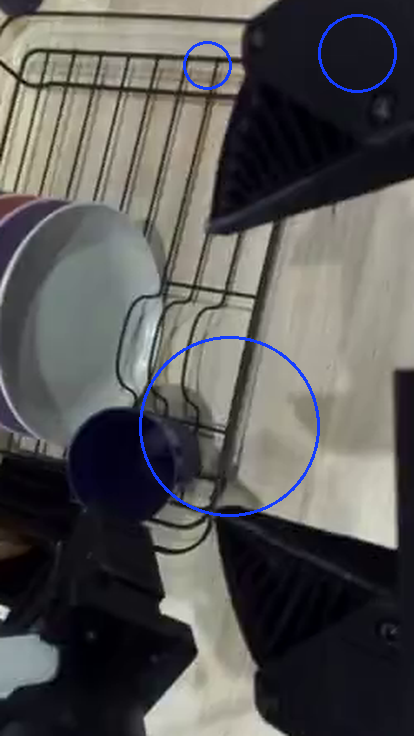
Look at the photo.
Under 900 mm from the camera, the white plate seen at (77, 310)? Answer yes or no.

yes

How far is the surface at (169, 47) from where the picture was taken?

544 mm, roughly.

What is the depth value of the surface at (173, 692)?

Its depth is about 485 mm.

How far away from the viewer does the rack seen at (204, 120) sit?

Its depth is about 524 mm.

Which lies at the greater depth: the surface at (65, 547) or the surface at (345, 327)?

The surface at (345, 327), it's more distant.

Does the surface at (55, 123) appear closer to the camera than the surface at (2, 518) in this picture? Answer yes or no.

no

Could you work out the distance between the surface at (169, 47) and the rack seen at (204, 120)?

~82 mm

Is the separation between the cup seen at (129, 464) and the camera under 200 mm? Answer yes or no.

no

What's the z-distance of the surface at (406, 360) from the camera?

Maybe 470 mm.

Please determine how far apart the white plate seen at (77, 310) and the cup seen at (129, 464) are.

About 120 mm apart.

